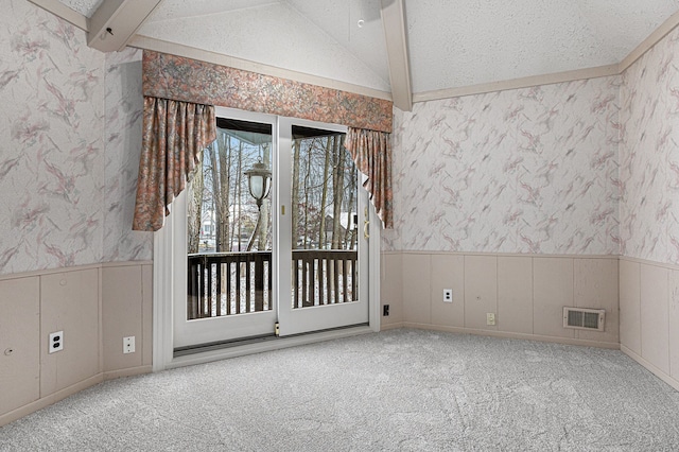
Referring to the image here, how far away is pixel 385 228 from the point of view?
12.7ft

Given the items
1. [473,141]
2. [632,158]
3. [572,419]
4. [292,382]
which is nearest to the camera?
[572,419]

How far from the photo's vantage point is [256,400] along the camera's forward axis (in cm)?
236

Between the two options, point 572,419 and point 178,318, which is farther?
point 178,318

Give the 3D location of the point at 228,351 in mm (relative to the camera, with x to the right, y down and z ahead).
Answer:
(-834, 946, 3111)

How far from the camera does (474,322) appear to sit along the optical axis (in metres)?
3.75

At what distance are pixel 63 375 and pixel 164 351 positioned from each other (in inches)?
23.9

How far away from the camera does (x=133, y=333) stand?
2791 mm

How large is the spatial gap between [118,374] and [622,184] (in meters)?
3.98

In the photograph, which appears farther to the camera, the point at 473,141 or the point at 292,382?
the point at 473,141

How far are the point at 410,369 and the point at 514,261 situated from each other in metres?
1.48

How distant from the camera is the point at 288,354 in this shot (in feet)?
10.4

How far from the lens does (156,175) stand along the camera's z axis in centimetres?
278

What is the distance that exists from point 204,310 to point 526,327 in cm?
270

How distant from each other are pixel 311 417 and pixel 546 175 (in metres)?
2.75

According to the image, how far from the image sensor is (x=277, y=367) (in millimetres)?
2900

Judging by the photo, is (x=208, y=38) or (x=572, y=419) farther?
(x=208, y=38)

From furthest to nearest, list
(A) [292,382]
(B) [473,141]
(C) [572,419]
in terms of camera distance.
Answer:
(B) [473,141] → (A) [292,382] → (C) [572,419]

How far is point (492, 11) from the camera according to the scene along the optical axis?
3178 mm

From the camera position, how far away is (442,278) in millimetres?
3865

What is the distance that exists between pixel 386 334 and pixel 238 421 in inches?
74.1

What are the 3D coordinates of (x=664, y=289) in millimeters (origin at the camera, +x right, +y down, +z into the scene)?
(2114, 410, 2689)

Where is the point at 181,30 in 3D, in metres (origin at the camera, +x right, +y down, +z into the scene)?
(-1.11, -1.38, 2.92)
